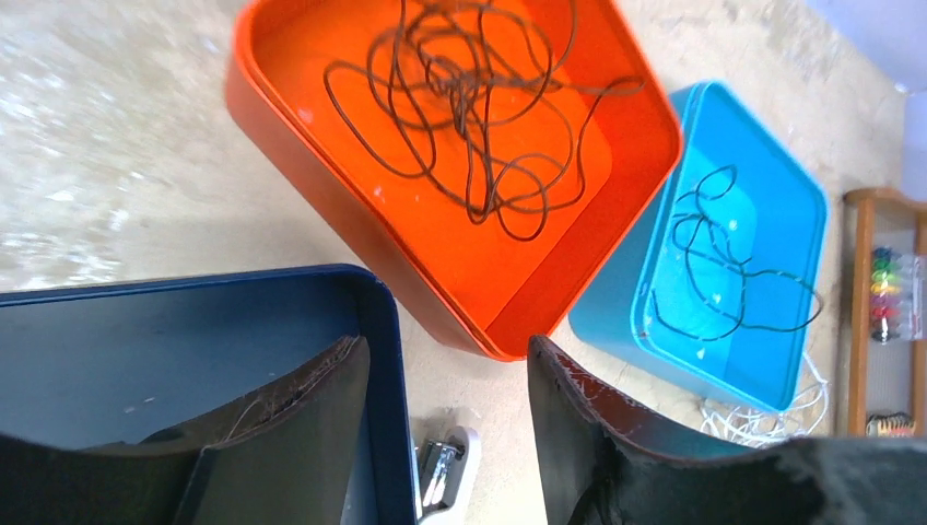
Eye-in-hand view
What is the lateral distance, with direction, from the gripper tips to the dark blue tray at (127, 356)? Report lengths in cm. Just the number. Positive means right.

-13.1

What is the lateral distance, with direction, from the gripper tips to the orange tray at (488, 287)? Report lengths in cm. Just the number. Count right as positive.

1.8

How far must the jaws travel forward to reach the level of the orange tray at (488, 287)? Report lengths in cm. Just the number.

9.6

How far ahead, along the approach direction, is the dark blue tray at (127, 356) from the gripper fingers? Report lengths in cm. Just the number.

1.9

